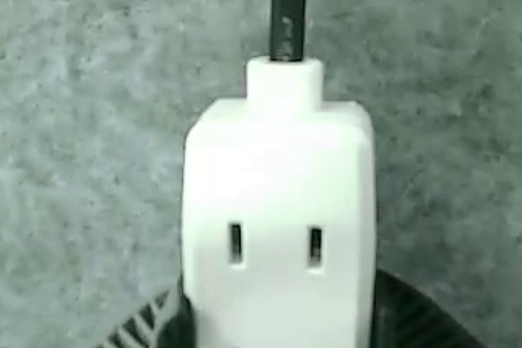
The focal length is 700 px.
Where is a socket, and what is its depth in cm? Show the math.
Location: (278, 252)
Endpoints: (182, 232), (375, 238)
Size in pixels = sqrt((375 - 182)^2 + (238 - 232)^2) = 193 px
Actual size: about 3.0 cm
Depth = focal length * actual size / size in pixels = 700 * 3.0 / 193 = 10.9 cm
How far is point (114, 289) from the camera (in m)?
0.143
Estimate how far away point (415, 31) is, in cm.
14.3
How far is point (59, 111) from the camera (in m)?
0.140
